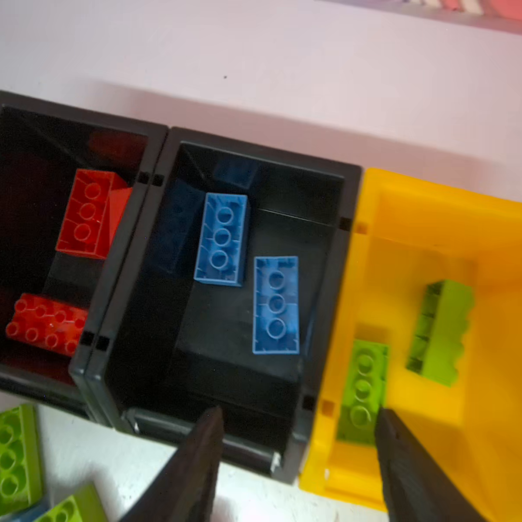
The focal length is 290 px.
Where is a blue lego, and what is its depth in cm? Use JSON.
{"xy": [275, 270], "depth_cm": 21.2}
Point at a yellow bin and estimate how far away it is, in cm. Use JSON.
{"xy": [492, 426], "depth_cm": 17.8}
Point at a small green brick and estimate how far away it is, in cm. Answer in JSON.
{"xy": [11, 468], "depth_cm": 20.9}
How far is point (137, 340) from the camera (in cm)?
17.5
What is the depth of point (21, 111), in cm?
18.8
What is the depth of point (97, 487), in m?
0.214
